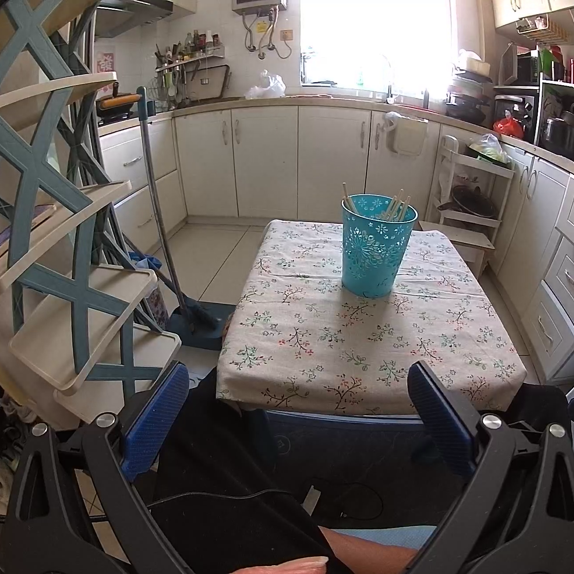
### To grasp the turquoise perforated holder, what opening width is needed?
That'd be about 114 mm.

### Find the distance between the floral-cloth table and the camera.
Its depth is about 399 mm.

